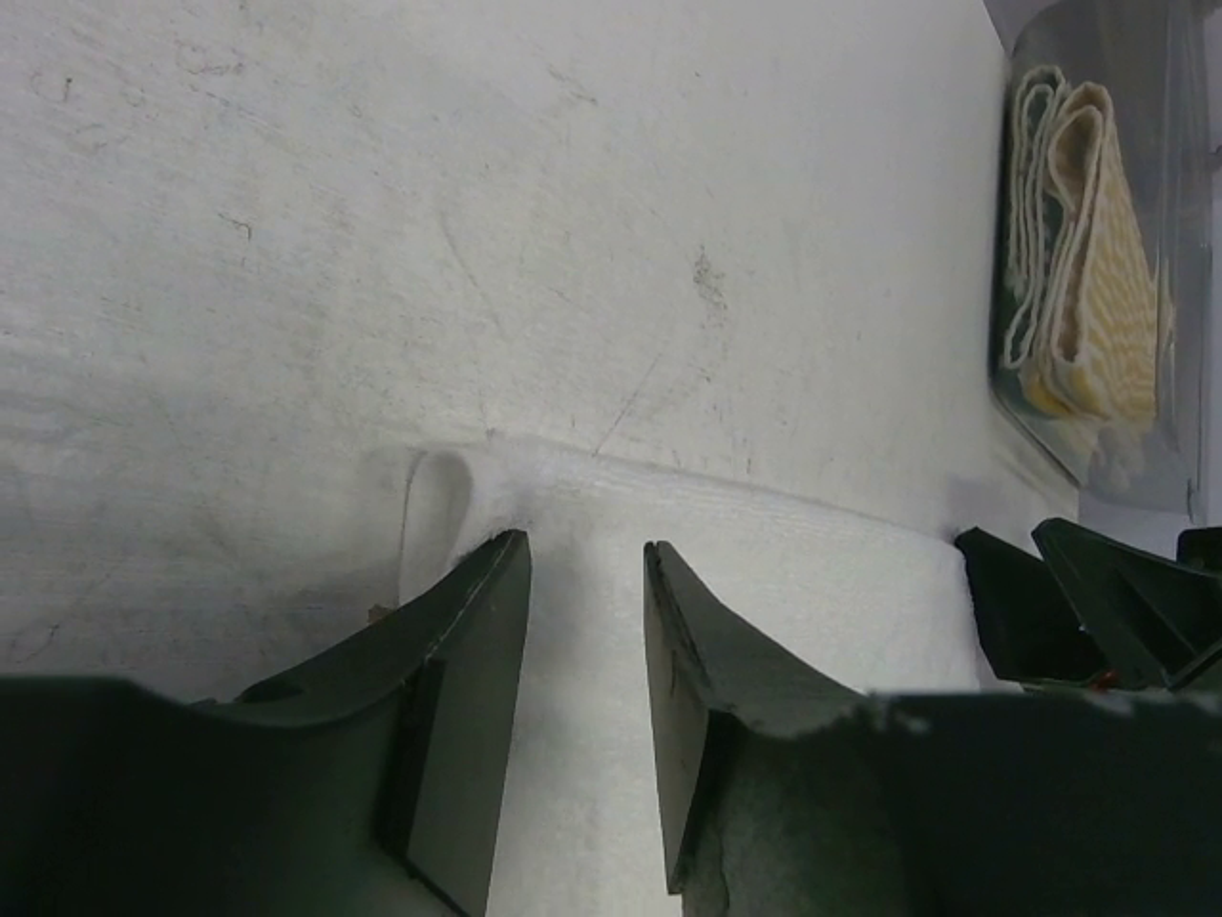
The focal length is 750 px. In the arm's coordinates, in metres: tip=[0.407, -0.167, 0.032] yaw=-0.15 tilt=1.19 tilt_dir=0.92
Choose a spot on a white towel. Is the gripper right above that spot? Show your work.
White towel: pixel (863, 597)
Where the gripper would land: (531, 550)
Offset right in the image: about 0.173 m
Offset up in the image: about -0.022 m
Image right, in the arm's axes = (cos(yaw), sin(yaw)) = (cos(-0.15), sin(-0.15)) = (0.989, -0.149)
Image up, in the arm's axes = (-sin(yaw), cos(yaw)) = (0.149, 0.989)
Move = offset right * image right + offset up * image up = 0.173 * (0.989, -0.149) + (-0.022) * (0.149, 0.989) = (0.168, -0.048) m
New position = tip + move = (0.407, -0.167) + (0.168, -0.048) = (0.575, -0.215) m
Length of the move = sqrt(0.168^2 + (-0.048)^2) = 0.175 m
Lined up (within 0.02 m)? 0.175 >= 0.02, so no
